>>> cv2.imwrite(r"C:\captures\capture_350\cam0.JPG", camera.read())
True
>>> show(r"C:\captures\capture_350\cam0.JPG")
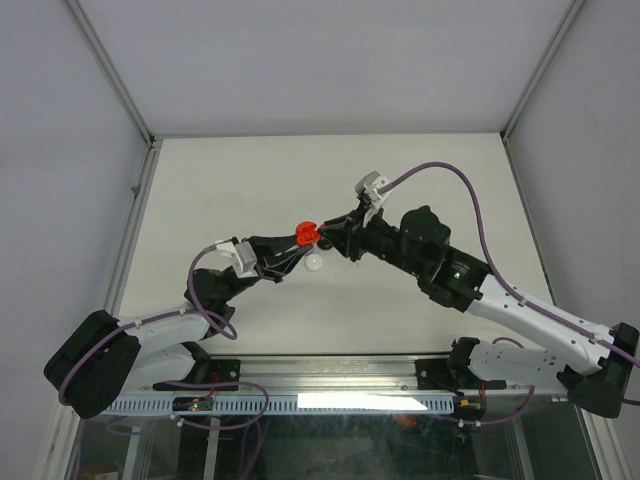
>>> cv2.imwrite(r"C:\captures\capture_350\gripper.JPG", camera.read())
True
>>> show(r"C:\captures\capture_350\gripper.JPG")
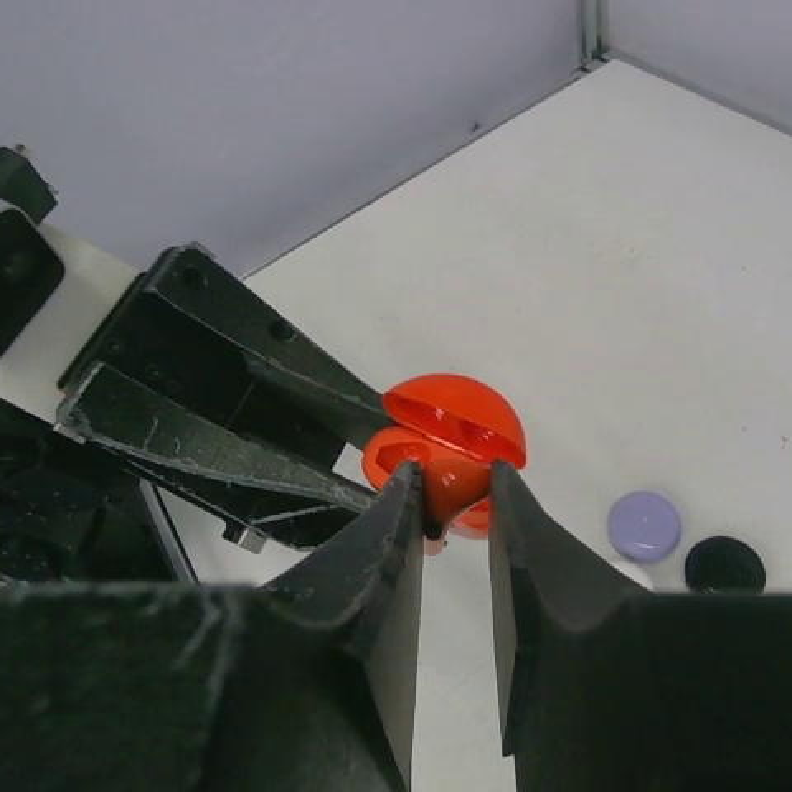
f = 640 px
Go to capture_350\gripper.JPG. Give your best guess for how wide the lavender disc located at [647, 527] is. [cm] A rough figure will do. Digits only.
5

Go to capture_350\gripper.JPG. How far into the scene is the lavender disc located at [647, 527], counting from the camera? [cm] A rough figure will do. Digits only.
43

